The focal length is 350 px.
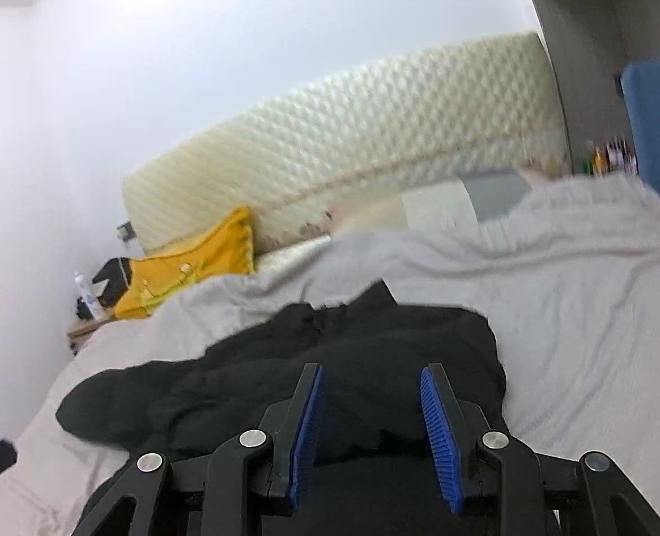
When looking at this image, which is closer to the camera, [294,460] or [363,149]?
[294,460]

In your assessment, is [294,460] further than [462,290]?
No

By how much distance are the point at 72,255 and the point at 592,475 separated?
75.93 inches

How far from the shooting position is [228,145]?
113.1cm

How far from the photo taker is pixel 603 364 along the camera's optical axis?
1.008 feet

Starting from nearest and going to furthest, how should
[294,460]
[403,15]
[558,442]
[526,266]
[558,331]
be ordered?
[294,460] < [558,442] < [558,331] < [526,266] < [403,15]

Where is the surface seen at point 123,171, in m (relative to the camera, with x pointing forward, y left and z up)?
(1.318, 0.937, 0.435)

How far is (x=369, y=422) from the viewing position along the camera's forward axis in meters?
0.278

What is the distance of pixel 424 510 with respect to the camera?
0.709ft

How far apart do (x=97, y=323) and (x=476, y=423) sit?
1491 mm

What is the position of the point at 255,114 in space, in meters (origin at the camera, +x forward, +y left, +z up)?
(1.080, 0.263, 0.519)

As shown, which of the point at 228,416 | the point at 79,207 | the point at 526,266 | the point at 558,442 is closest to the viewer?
the point at 558,442

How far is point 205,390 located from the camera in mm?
408

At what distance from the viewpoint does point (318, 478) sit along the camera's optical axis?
282 mm

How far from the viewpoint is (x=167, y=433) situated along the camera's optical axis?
0.365m

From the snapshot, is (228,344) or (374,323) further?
(228,344)

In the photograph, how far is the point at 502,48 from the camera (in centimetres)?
84.1

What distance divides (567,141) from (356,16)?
84.4 centimetres

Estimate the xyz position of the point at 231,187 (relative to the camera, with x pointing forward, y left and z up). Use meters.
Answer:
(1.181, 0.354, 0.286)

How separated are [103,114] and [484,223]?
159.2 cm

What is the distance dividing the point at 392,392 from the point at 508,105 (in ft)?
3.345

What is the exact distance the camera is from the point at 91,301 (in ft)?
3.900

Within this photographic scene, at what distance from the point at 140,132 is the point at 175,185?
1.090 ft
